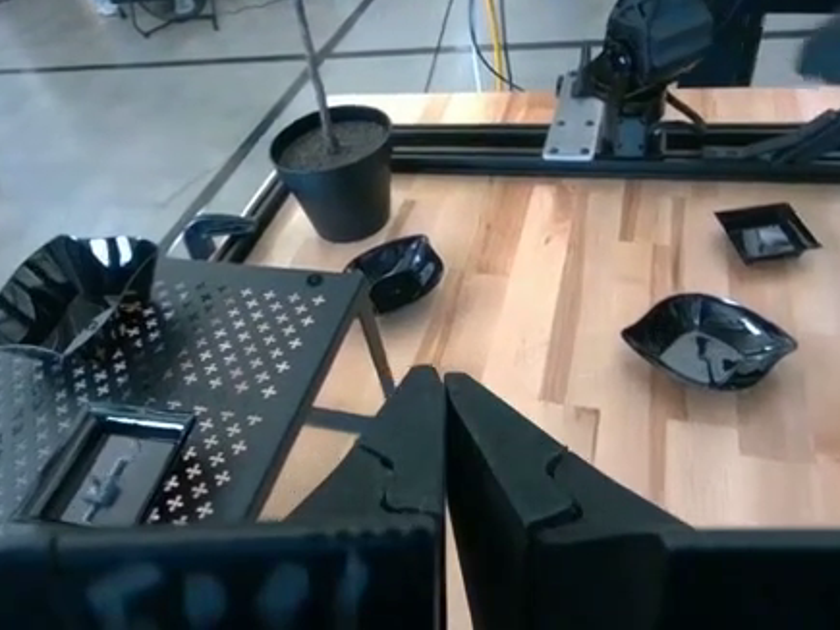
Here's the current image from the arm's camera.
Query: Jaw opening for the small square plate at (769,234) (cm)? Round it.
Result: Looks like 6 centimeters.
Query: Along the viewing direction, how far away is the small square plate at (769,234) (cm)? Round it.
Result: 51 centimeters, roughly.
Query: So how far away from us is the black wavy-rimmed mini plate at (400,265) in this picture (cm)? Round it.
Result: It's about 55 centimeters away.
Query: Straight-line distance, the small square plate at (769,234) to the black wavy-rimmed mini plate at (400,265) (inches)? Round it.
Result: About 12 inches apart.
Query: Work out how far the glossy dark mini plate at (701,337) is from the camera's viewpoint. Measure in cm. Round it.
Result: 44 centimeters from the camera.
